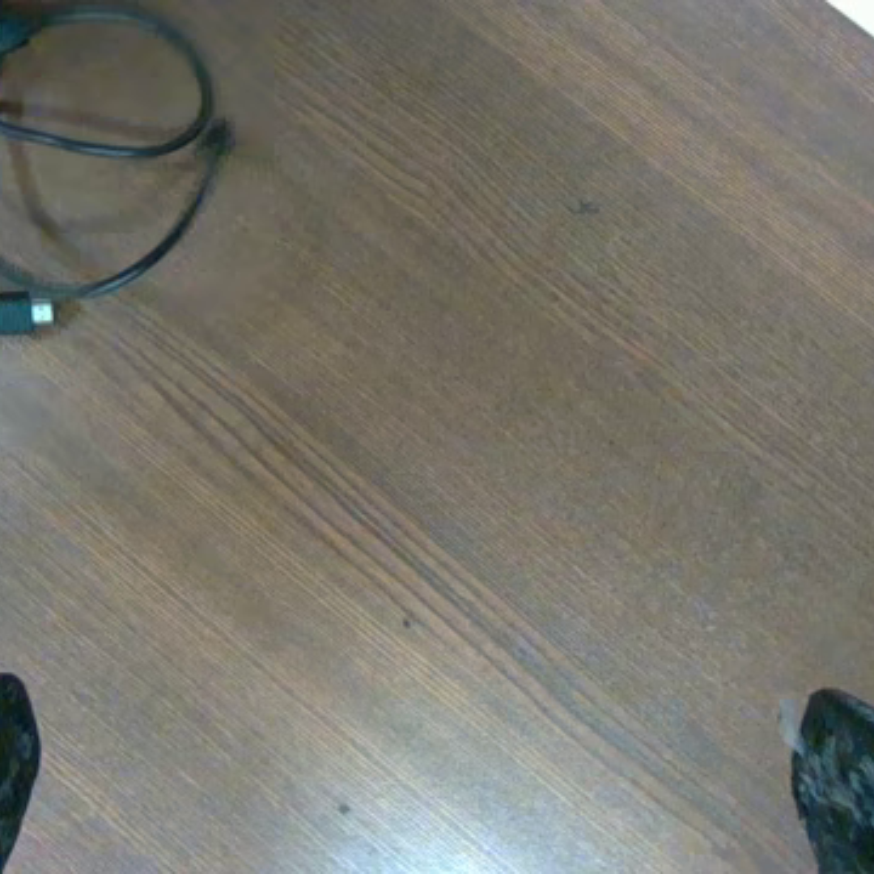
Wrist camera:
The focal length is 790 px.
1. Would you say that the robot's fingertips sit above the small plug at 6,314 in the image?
no
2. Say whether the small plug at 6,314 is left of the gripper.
yes
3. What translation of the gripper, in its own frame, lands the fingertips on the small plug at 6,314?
21.8 cm left, 4.1 cm down, 32.3 cm forward
